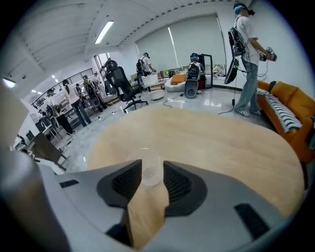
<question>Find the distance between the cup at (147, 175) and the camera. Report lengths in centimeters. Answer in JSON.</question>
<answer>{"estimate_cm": 16.9}</answer>
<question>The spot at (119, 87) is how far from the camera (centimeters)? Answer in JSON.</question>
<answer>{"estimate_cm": 132.4}</answer>
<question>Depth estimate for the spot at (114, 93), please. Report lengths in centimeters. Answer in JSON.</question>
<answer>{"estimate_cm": 346.8}</answer>
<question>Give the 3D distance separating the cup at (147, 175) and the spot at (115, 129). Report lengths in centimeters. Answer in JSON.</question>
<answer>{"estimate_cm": 31.8}</answer>
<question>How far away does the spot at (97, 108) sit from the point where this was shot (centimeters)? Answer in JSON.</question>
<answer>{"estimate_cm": 263.6}</answer>
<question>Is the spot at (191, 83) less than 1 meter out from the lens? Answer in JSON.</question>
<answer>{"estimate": false}</answer>
